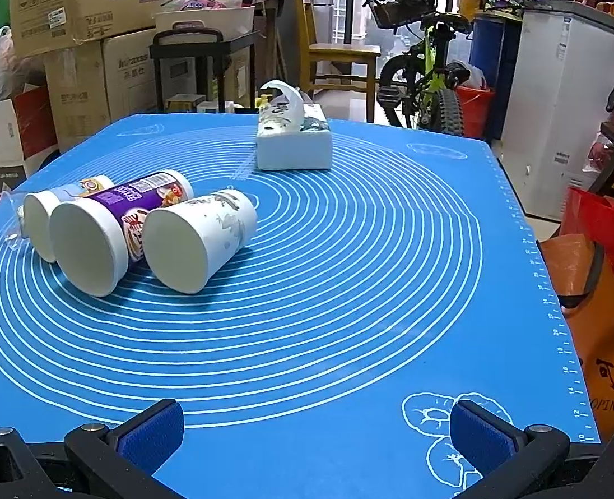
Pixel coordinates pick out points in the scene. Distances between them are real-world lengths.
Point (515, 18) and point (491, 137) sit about 65.9 centimetres from each other.
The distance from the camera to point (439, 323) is 28.7 centimetres.
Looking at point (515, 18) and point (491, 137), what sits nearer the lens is point (515, 18).
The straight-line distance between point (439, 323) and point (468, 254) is 10.5 centimetres.
